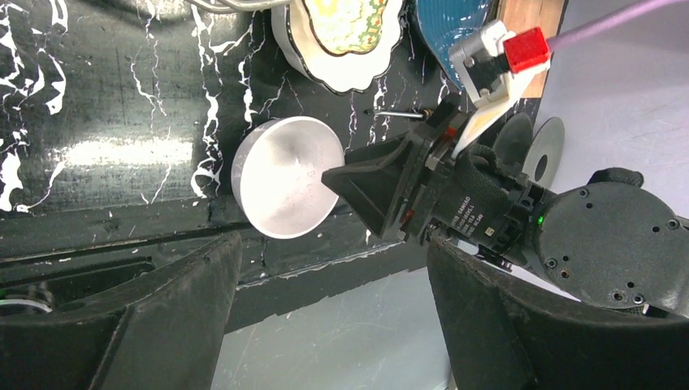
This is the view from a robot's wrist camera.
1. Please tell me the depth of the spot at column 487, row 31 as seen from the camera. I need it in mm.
184
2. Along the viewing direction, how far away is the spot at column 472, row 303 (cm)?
9.9
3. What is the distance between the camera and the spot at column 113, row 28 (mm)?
234
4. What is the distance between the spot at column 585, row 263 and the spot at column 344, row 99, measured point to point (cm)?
28.0
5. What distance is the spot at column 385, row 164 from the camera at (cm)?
25.1
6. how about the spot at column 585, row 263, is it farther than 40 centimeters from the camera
nope
